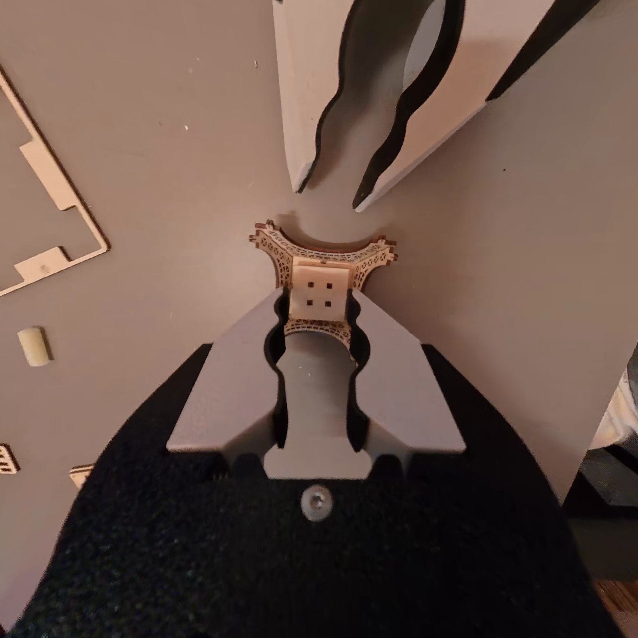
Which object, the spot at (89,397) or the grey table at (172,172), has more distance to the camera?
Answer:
The spot at (89,397).
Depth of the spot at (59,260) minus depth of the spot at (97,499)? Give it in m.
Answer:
Roughly 0.109 metres farther from the camera.
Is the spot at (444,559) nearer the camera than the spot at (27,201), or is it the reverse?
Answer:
The spot at (444,559) is nearer.
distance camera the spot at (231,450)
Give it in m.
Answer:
Estimated at 0.063 metres.
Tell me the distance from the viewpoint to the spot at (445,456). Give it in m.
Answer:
0.062 metres.
